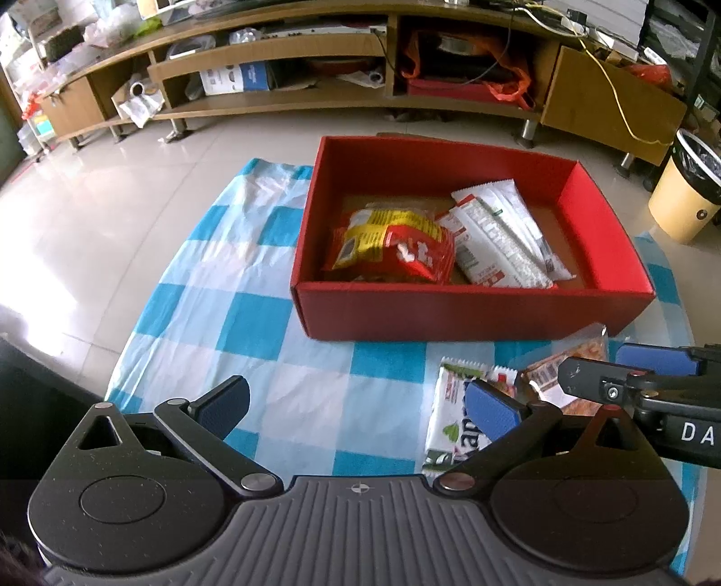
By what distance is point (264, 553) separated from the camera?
38mm

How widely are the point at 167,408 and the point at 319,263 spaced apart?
163 mm

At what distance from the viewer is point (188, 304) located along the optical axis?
0.265 m

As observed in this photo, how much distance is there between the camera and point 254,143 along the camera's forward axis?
837mm

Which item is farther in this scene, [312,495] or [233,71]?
[233,71]

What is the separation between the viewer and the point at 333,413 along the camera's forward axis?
218 mm

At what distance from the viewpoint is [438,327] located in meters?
0.224

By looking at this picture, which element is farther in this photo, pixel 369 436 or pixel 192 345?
pixel 192 345

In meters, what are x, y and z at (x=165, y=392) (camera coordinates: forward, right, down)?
(0.224, -0.150, 0.069)

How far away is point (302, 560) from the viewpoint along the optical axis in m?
0.037

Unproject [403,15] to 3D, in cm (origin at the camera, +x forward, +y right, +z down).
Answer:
(56.2, 10.6, -66.8)

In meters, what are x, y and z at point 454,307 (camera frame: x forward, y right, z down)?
(0.203, 0.059, 0.003)

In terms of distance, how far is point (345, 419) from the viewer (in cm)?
21.6

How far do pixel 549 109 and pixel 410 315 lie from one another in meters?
0.769

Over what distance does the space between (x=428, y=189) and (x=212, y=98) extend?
0.847 meters

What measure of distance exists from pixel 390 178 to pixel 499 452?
0.298 meters

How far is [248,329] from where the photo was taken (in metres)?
0.251

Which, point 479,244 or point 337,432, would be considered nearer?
point 337,432

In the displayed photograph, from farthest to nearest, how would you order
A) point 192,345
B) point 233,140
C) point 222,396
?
point 233,140 > point 192,345 > point 222,396

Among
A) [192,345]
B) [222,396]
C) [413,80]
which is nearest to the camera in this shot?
[222,396]

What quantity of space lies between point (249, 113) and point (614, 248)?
106.7 centimetres

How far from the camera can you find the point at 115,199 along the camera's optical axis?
779 mm

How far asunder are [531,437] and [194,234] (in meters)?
0.334
